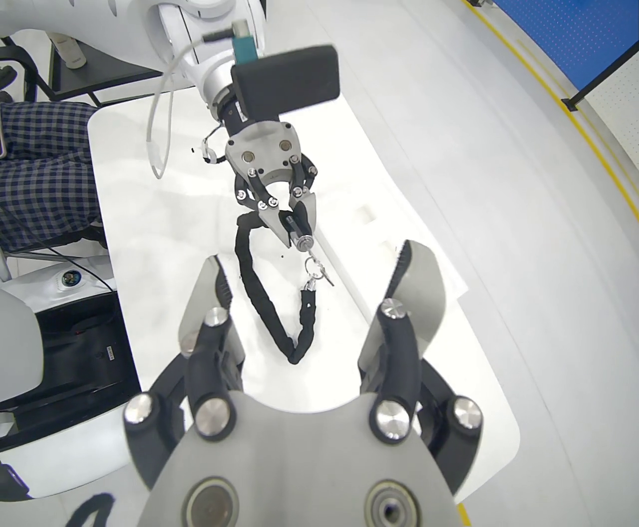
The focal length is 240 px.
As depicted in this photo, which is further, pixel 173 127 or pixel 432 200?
pixel 432 200

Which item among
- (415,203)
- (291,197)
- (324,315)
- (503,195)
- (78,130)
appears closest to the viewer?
(291,197)

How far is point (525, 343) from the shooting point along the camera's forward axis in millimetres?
1111

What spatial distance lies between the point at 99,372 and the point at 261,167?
2.603 feet

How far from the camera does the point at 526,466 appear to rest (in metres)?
0.935

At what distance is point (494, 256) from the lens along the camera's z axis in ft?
4.068

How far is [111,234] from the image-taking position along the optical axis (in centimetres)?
42.6

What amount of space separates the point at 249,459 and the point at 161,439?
0.025 meters

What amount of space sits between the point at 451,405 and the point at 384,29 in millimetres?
2404

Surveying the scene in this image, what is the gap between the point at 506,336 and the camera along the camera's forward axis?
3.636 ft

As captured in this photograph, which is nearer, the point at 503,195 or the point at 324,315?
the point at 324,315

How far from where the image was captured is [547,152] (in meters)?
1.579

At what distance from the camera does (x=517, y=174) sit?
1.457 meters

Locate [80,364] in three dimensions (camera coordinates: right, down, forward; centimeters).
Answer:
(-64.3, 30.9, 61.3)

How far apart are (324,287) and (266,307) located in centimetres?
11.8

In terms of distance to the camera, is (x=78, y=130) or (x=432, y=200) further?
(x=432, y=200)

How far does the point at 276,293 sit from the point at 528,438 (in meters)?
1.419

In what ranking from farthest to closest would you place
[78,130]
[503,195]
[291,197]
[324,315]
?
[503,195] → [78,130] → [324,315] → [291,197]

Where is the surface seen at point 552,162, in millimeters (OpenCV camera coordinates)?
(1715, -648, 1558)

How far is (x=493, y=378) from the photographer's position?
1.507ft

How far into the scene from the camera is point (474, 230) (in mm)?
1271

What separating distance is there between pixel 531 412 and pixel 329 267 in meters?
1.344

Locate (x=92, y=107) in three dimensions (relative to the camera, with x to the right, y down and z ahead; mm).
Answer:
(-573, -381, 574)
